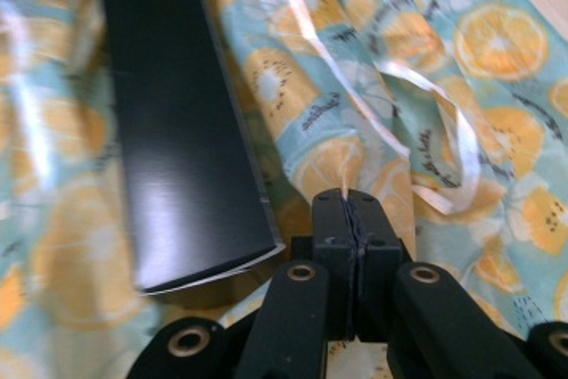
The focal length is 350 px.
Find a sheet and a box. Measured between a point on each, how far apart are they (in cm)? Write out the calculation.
Sheet: at (529, 207), depth ≈ 16.7 cm
Box: at (186, 160), depth ≈ 13.3 cm
Gap in the image plane ≈ 15.6 cm
Depth gap = 16.7 - 13.3 = 3.4 cm
Straight-line distance = √(gap in the image plane² + depth gap²) = √(15.6² + 3.4²) = 16.0 cm
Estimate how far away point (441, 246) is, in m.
0.161
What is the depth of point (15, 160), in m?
0.185
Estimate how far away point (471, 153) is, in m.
0.163
